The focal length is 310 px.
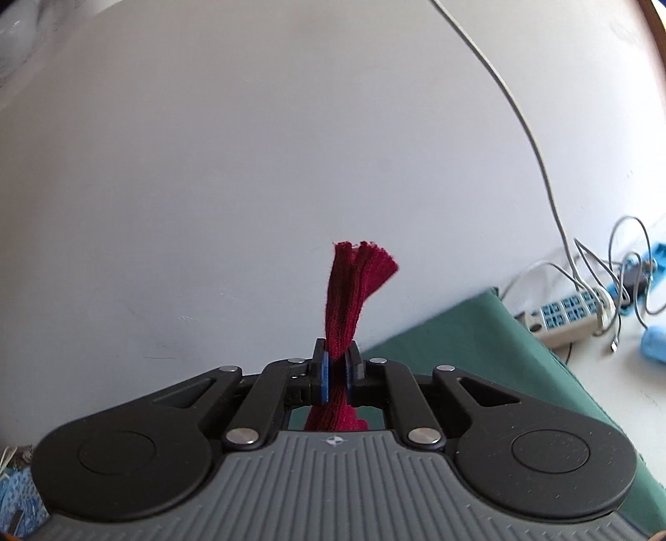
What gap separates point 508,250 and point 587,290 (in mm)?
174

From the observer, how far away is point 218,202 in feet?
1.21

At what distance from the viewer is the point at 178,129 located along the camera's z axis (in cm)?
32.5

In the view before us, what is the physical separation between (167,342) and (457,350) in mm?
421

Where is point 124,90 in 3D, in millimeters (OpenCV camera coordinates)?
(-282, -245, 288)

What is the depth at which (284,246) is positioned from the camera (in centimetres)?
40.0

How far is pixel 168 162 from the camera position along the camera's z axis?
1.115ft

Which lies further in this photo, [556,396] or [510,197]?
[510,197]

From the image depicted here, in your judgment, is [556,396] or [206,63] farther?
[206,63]

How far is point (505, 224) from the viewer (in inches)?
15.85

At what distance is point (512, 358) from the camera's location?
0.30 metres

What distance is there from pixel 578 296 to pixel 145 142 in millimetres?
672

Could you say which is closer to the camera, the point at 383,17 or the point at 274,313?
the point at 383,17

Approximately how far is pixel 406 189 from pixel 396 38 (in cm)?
20.2

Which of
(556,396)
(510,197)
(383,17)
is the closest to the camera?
(556,396)

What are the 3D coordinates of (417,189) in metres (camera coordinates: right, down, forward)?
(0.098, -0.111, 0.383)

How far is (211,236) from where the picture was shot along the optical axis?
38.5cm

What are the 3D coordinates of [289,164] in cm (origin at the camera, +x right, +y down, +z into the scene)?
(-5.9, -13.5, 36.0)

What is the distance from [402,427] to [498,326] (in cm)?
34.8

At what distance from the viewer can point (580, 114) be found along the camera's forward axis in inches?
13.68

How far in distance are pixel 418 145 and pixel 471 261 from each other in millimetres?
175

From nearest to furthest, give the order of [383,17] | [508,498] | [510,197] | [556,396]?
[508,498]
[556,396]
[383,17]
[510,197]

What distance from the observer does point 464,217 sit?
1.306ft
